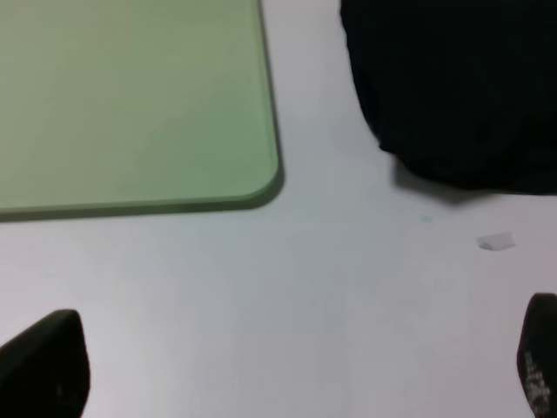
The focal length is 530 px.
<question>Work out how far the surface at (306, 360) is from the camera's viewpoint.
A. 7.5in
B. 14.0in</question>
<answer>B</answer>
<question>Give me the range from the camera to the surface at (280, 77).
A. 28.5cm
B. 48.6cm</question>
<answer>B</answer>
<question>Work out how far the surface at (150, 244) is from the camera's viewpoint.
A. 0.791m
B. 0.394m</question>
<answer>B</answer>
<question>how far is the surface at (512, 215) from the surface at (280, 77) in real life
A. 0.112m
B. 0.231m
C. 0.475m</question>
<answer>B</answer>
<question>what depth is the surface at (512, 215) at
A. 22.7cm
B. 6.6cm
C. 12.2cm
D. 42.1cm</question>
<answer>D</answer>
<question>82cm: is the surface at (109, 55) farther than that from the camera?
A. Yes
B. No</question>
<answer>B</answer>
